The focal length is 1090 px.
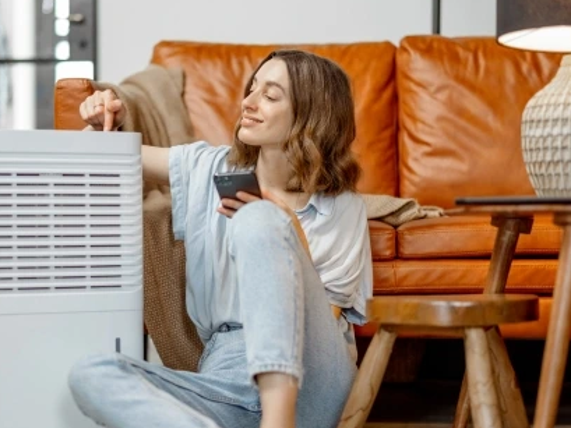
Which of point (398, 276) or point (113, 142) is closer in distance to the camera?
point (113, 142)

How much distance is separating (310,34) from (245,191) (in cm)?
210

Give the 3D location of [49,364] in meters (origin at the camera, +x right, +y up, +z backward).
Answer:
(-0.35, -0.22, -1.58)

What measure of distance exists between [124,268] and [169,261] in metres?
0.41

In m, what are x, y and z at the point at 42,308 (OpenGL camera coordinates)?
(-0.35, -0.14, -1.56)

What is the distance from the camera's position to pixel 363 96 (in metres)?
3.03

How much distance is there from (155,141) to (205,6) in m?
1.33

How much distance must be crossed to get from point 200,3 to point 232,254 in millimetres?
2236

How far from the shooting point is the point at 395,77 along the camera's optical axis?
3095 mm

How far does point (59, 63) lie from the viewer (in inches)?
157

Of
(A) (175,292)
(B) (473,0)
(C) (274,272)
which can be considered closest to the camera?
(C) (274,272)

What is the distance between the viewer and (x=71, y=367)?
158 cm

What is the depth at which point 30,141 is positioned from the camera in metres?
1.54

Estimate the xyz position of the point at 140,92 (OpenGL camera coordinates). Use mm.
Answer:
(-349, 293, -2605)

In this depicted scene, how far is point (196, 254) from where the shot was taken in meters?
1.91

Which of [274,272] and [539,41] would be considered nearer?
[274,272]

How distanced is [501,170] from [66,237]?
5.30 feet

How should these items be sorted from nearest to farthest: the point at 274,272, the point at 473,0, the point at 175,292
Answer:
the point at 274,272, the point at 175,292, the point at 473,0

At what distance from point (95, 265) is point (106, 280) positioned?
3 centimetres

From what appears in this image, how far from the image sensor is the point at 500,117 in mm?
2962

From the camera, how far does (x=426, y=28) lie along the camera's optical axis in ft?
12.0

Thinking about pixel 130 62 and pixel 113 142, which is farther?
pixel 130 62

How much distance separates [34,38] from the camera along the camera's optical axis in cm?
404
